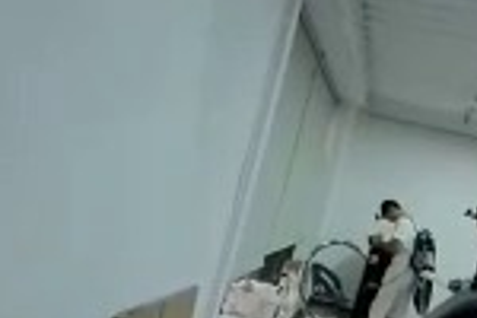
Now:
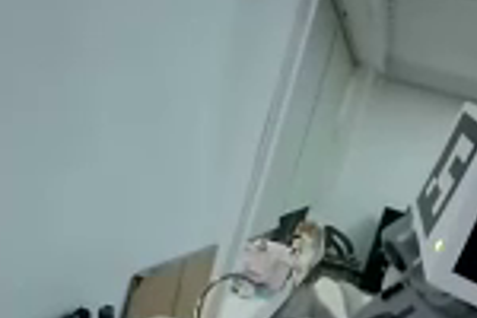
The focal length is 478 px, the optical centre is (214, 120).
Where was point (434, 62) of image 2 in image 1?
[413, 97]
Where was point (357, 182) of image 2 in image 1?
[343, 218]
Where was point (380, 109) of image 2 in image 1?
[362, 145]
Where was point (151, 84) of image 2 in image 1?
[124, 131]
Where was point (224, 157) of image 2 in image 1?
[201, 199]
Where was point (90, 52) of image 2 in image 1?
[63, 103]
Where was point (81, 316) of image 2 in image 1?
out of view
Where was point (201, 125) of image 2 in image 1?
[177, 169]
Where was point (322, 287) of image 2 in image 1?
out of view
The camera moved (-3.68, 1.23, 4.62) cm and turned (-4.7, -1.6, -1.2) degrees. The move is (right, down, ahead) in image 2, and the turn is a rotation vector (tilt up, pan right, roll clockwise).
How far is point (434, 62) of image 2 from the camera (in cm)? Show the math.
In image 1: (413, 97)
Lens distortion: too large to triangulate
Estimated depth: about 499.8 cm
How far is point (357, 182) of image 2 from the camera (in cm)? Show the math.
In image 1: (343, 218)
Lens distortion: small
Corrected for the turn = (343, 218) rotated by (4.7, 1.6, 1.2) degrees = (354, 181)
Parallax in x = 354 - 357 = -3 px, too small to triangulate
Estimated depth: about 532.1 cm
